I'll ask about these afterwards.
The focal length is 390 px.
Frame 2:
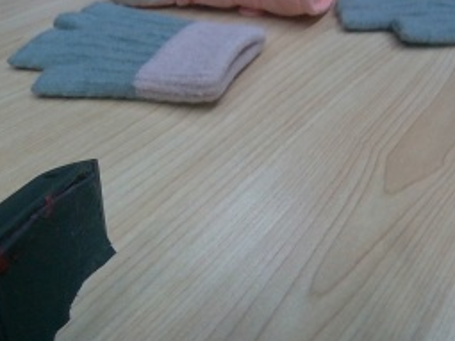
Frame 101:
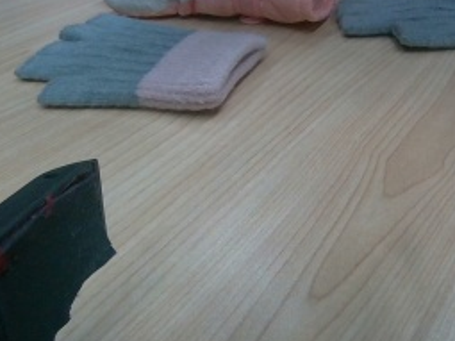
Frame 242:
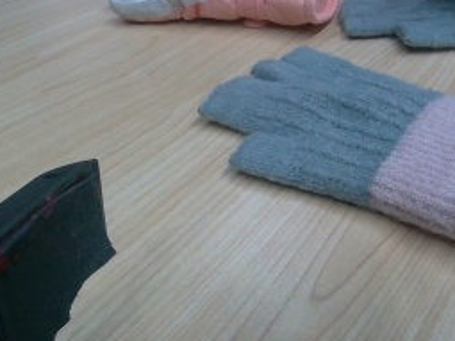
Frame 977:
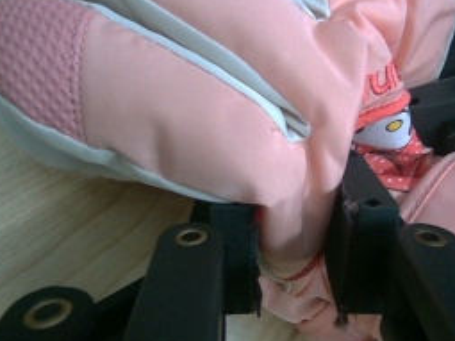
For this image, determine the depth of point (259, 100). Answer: Roughly 7.4 cm.
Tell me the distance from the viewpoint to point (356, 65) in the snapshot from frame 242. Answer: Looks like 22.8 cm.
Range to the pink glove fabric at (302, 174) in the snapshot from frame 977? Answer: It's about 8.1 cm away.
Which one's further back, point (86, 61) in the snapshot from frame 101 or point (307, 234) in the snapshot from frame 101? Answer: Point (86, 61) in the snapshot from frame 101 is farther.
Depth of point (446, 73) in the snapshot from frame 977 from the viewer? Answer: I'd estimate 12.7 cm.
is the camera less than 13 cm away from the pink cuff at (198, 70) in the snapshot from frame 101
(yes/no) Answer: no
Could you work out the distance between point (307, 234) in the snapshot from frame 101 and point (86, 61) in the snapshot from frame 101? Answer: About 19.4 cm apart.
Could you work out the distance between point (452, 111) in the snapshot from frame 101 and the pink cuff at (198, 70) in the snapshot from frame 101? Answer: I'd say 14.3 cm.
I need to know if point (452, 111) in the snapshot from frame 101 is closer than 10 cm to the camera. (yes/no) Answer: no
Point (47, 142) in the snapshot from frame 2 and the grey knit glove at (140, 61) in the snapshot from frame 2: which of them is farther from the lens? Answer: The grey knit glove at (140, 61) in the snapshot from frame 2 is the farther one.
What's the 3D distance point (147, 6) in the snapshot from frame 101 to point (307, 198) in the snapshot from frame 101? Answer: ~23.2 cm
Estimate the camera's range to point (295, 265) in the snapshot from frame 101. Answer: The depth is 14.3 cm.
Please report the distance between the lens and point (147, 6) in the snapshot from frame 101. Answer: It's about 31.7 cm away.
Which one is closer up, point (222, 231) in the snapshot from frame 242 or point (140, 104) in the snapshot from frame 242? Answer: point (222, 231) in the snapshot from frame 242
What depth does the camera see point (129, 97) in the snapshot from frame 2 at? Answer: I'd estimate 22.7 cm.
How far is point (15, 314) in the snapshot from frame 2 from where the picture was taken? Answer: Around 6.3 cm.
